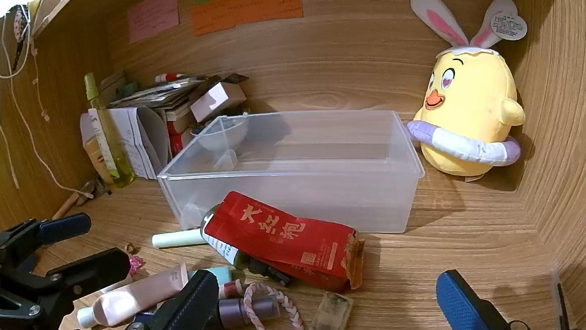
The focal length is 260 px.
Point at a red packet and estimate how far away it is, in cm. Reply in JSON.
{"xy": [318, 252], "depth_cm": 20.2}
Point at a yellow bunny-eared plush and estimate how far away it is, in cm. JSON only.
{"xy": [472, 93], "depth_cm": 24.0}
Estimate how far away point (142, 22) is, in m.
0.329
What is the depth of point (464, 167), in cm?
28.0
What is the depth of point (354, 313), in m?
0.189
